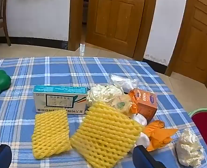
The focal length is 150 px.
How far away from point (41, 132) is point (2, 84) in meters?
0.163

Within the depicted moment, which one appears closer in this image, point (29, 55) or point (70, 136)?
point (70, 136)

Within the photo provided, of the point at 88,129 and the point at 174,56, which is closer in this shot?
the point at 88,129

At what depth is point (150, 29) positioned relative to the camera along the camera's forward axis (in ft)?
5.193

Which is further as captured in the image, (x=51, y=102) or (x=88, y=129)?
(x=51, y=102)

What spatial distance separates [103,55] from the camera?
1.917m

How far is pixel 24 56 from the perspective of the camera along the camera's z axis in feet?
5.295

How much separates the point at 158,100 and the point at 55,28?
70.40 inches

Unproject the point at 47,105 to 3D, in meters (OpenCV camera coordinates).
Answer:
(-0.095, 0.037, 0.232)

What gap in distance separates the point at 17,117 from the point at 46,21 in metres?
1.847

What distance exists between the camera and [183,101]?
4.663ft

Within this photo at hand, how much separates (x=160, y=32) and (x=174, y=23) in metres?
0.216

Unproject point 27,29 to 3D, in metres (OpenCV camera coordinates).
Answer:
(-1.045, -0.838, 1.785)

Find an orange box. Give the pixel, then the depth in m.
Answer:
(145, 101), 0.251 m

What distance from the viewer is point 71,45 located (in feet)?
6.116

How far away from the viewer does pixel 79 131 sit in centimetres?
19.4

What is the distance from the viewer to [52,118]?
21.2 cm

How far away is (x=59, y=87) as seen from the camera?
0.759 feet

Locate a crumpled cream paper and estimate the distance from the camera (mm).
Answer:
[189, 151], 187 mm
